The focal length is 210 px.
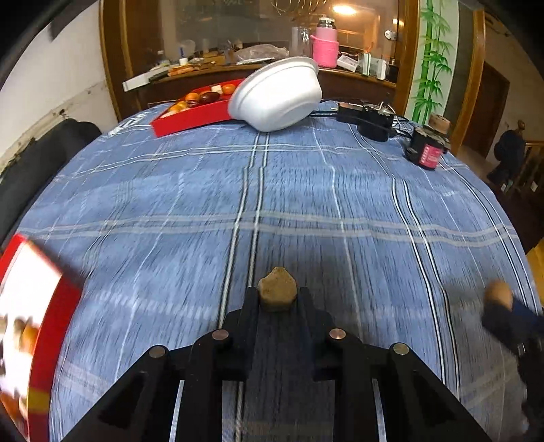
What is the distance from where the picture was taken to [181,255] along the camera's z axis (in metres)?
0.15

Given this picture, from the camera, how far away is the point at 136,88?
2.123ft

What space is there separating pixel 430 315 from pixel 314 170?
0.587 feet

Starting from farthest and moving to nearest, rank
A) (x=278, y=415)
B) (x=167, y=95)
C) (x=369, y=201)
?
(x=167, y=95) > (x=369, y=201) > (x=278, y=415)

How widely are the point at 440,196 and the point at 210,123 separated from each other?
1.238ft

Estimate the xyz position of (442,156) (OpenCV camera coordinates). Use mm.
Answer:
(305, -153, 263)

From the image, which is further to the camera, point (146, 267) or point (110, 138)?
point (110, 138)

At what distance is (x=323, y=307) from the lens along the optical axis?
0.415 ft

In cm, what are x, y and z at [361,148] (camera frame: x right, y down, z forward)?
(12.8, -13.4, 26.2)

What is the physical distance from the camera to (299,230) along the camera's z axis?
0.17 metres

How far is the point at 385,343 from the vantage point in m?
0.11

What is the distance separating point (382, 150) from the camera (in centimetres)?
26.8

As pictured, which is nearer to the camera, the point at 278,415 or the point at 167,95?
the point at 278,415

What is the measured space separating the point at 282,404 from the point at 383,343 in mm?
71

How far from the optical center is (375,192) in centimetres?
19.4

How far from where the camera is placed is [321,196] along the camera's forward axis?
0.634 feet

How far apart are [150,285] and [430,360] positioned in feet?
0.68

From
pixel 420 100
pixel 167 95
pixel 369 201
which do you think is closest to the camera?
pixel 369 201

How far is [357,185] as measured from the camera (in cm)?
19.8

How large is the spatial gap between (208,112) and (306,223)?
0.27 metres

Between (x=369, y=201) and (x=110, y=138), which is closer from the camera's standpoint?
(x=369, y=201)

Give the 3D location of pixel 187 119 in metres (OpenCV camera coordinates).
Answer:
(-0.146, -0.208, 0.292)
